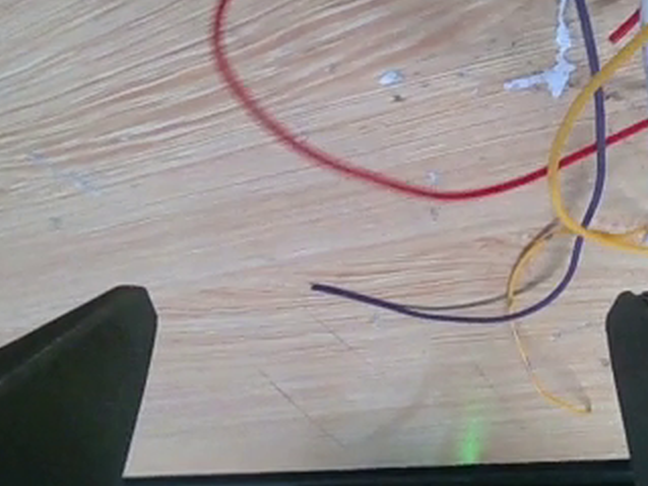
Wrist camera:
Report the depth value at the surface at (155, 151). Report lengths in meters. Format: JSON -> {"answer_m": 0.240}
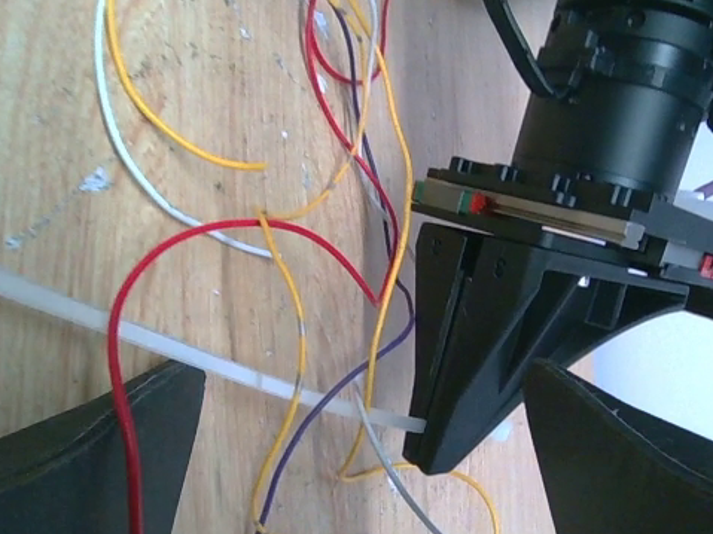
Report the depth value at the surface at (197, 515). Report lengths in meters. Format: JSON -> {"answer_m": 0.154}
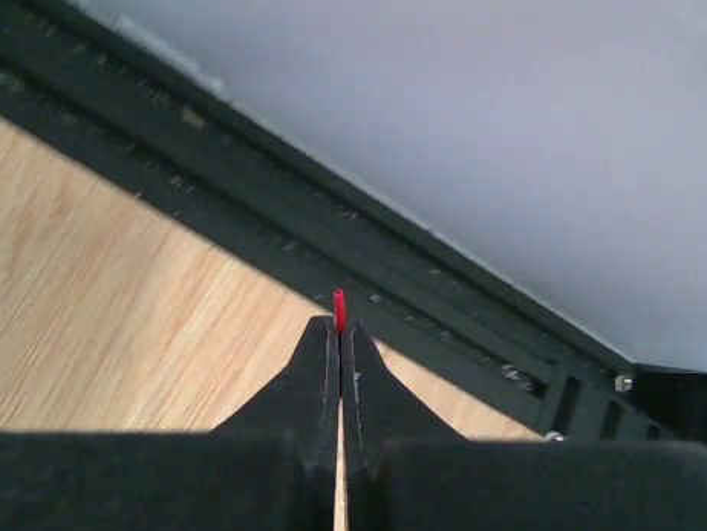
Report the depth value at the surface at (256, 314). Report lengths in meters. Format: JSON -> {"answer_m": 0.230}
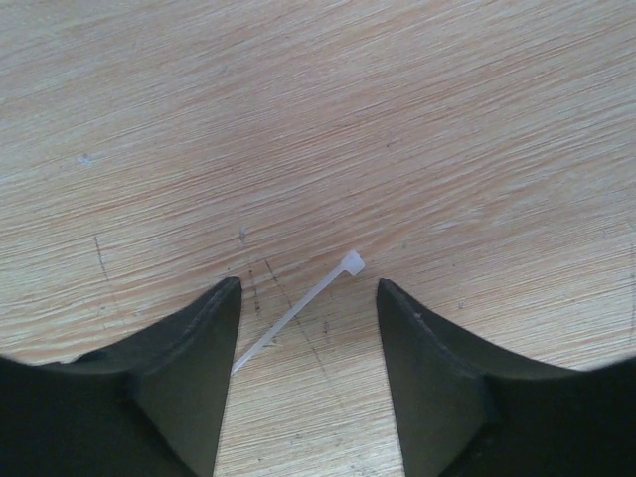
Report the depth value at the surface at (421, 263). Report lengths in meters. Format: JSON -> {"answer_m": 0.154}
